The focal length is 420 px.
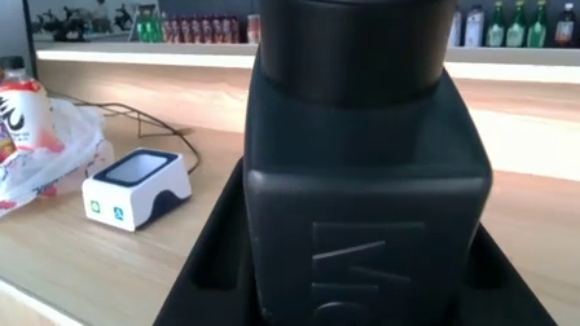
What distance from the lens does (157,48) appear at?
33.48 inches

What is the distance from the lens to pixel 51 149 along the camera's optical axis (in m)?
0.618

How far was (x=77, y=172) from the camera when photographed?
647 mm

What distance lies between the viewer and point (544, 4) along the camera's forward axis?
1572 millimetres

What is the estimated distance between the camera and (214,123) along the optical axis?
89.1 centimetres

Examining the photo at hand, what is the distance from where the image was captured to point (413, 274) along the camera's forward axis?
0.223 feet

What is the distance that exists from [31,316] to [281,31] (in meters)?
0.525

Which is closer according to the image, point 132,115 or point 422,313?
point 422,313

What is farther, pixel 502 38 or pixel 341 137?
pixel 502 38

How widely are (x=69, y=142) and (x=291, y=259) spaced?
2.171ft

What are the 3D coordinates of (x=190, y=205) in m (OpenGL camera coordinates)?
(-0.137, -0.060, -0.590)

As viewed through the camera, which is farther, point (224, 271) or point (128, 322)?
point (128, 322)

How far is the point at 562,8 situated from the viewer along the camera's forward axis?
1568 mm

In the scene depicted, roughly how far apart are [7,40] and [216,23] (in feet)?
4.256

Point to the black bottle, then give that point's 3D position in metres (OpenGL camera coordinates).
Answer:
(364,192), at (0.010, -0.004, -0.059)

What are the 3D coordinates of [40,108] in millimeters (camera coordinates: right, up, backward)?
(-356, 78, -614)

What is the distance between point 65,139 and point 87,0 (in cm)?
394.6

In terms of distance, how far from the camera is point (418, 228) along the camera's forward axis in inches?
2.44
